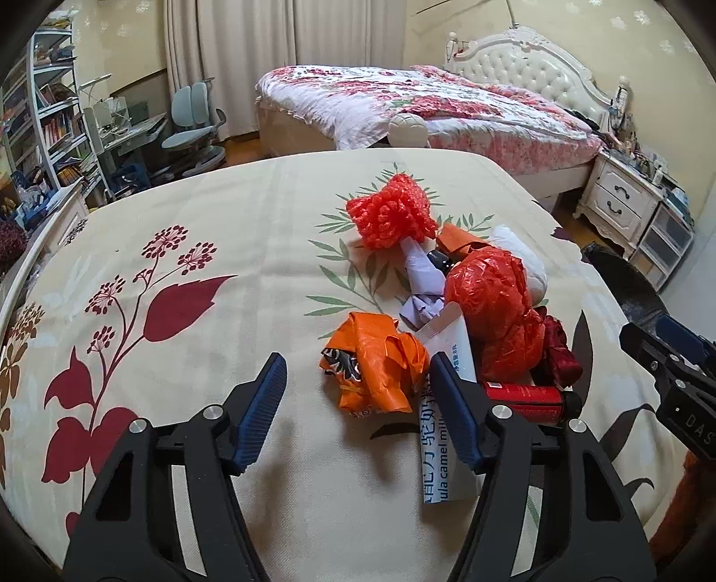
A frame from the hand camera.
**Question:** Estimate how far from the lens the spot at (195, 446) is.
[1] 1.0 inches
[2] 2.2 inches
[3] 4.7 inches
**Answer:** [2]

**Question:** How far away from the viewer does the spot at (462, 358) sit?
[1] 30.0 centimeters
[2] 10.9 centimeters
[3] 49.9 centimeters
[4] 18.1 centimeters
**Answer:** [2]

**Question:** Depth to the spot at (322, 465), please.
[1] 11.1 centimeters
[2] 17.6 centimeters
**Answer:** [1]

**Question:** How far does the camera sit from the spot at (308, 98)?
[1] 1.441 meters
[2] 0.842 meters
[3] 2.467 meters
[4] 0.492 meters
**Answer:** [2]

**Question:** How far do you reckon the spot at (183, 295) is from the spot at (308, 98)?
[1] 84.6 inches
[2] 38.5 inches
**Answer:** [2]

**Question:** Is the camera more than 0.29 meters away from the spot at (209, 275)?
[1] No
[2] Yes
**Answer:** [1]

